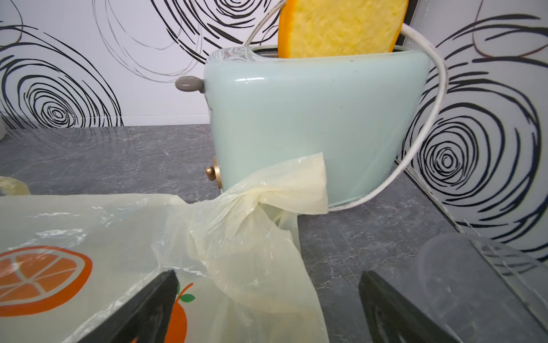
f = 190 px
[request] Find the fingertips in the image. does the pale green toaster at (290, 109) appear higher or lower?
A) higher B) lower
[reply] A) higher
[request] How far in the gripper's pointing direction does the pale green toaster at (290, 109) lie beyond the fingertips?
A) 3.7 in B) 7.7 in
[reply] A) 3.7 in
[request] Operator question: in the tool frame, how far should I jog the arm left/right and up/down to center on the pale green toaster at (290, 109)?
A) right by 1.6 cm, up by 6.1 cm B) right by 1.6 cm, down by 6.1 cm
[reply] A) right by 1.6 cm, up by 6.1 cm
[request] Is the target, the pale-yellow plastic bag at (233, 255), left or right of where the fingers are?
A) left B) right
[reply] A) left
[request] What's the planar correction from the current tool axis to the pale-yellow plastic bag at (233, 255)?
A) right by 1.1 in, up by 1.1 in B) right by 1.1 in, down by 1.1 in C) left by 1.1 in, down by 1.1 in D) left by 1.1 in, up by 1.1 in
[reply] C) left by 1.1 in, down by 1.1 in
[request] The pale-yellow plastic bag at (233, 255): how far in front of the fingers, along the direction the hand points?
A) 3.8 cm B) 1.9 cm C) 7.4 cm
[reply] A) 3.8 cm
